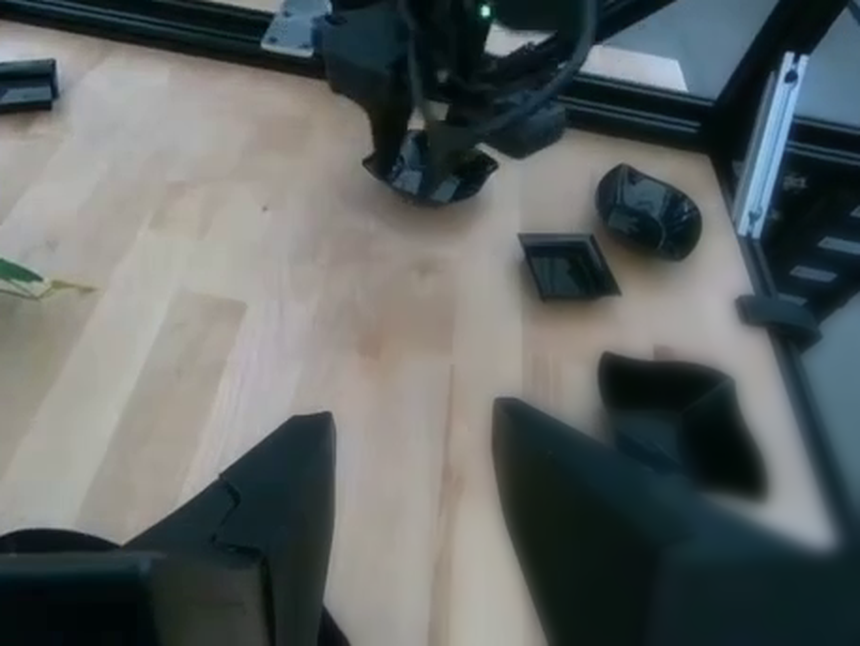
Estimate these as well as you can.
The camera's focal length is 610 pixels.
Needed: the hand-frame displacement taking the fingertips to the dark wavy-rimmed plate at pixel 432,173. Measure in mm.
right: 44 mm, up: 3 mm and forward: 334 mm

